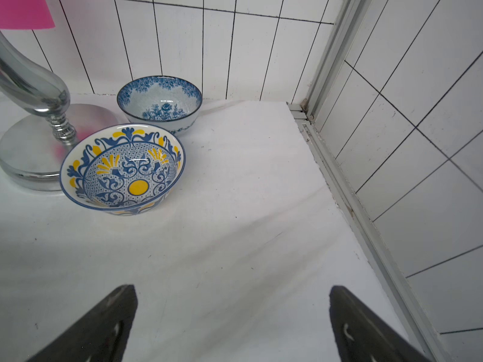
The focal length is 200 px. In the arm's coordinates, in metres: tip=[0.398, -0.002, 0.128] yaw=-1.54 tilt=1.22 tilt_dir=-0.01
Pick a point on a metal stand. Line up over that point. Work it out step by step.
Metal stand: at (21, 150)
Spot straight below the gripper: (219, 338)
Offset right in the picture ≈ -0.257 m
Offset up in the picture ≈ 0.168 m
Picture right, in the arm's axes = (cos(yaw), sin(yaw)) = (cos(-1.54), sin(-1.54)) = (0.031, -1.000)
Picture up, in the arm's axes = (-sin(yaw), cos(yaw)) = (1.000, 0.031)
Move = offset right × picture right + offset up × picture up = -0.257 × (0.031, -1.000) + 0.168 × (1.000, 0.031) = (0.160, 0.262) m
Goal = tip + move = (0.398, -0.002) + (0.160, 0.262) = (0.558, 0.260) m
Distance to move = √(0.160² + 0.262²) = 0.307 m
Lined up to begin with (within 0.02 m)? 0.307 ≥ 0.02, so no
